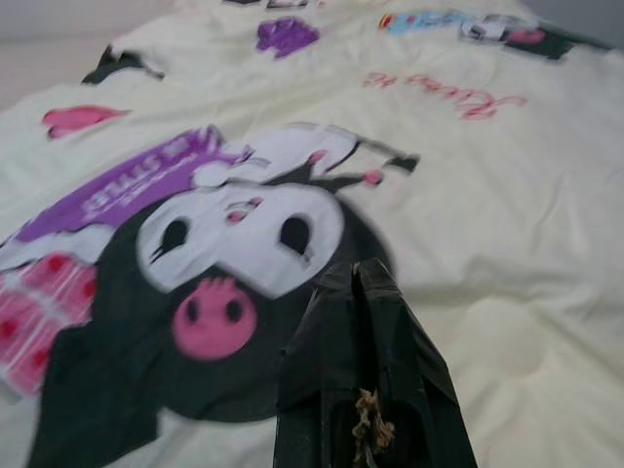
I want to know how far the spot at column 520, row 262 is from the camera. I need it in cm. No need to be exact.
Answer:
Close to 19 cm.
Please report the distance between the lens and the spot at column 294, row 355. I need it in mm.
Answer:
It's 72 mm away.
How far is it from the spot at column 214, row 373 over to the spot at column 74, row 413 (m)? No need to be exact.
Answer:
Straight line: 0.07 m.
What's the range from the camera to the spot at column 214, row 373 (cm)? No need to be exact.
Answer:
Roughly 18 cm.
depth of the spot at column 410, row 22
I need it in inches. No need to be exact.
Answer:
Depth: 20 in.
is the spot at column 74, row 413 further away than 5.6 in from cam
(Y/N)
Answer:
Y
